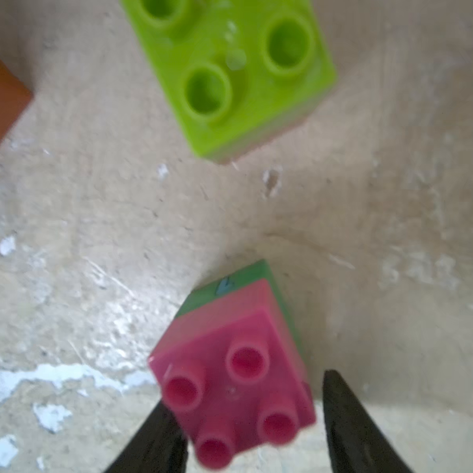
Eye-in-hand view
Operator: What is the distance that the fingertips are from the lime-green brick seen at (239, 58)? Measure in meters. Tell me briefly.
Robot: Measured at the fingertips, my distance to the lime-green brick seen at (239, 58) is 0.09 m.
